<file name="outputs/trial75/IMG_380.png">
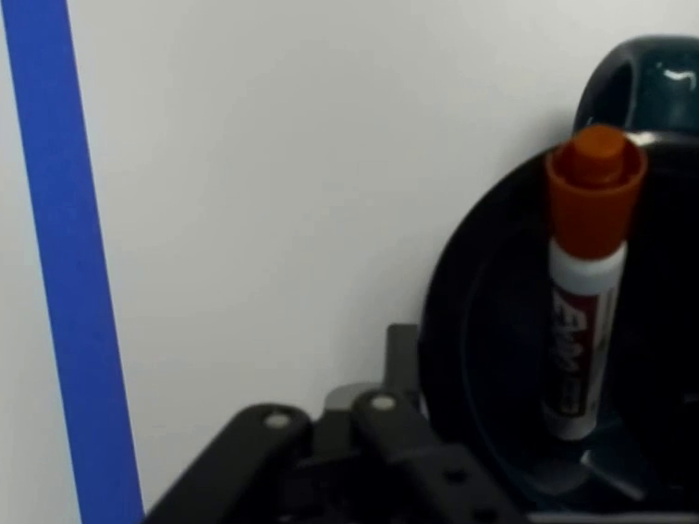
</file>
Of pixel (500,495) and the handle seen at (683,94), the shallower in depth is pixel (500,495).
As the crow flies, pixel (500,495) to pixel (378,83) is 17.9 cm.
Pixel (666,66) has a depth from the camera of 16.4 cm.
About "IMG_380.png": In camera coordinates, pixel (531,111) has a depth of 23.6 cm.
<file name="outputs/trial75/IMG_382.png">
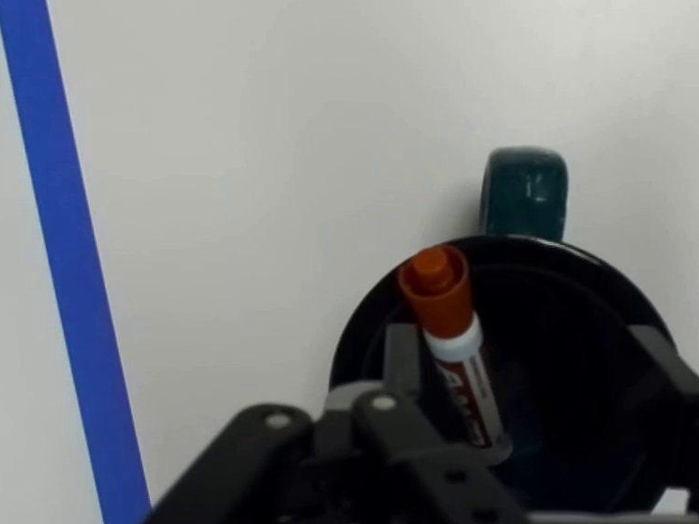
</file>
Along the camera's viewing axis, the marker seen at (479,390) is 20.4 cm out.
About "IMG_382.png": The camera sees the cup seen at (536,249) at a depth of 18.8 cm.
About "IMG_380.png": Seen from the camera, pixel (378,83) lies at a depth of 24.2 cm.
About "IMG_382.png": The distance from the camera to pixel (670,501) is 26.9 cm.
